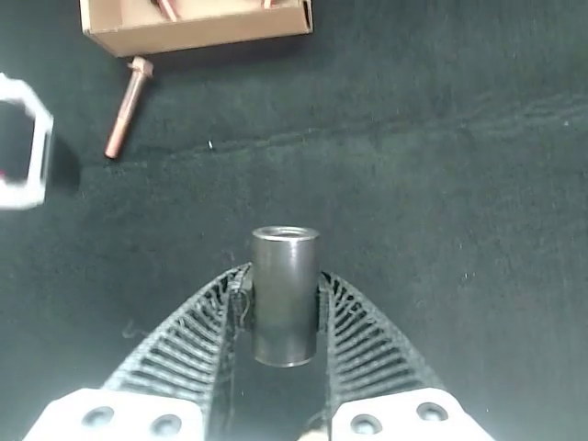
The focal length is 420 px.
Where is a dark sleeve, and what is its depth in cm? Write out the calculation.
Position in the image: (284, 308)
Edge pixels: (254, 296), (317, 296)
Apparent size = 317 - 254 = 63 px
Real size: about 1.9 cm
Depth = focal length * real size / apparent size = 420 * 1.9 / 63 = 12.7 cm
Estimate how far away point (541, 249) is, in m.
0.278
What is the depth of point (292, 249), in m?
0.121
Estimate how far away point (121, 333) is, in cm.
31.8
